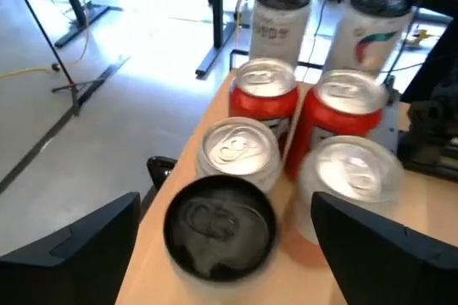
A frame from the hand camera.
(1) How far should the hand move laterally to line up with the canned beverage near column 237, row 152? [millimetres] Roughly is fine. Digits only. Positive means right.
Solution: 18
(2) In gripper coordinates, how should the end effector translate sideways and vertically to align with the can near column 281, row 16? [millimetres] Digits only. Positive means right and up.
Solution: 65, 90
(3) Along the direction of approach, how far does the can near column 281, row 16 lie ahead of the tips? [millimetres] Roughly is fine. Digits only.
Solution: 181
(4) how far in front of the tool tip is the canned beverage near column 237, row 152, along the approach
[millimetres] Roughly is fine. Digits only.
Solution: 89
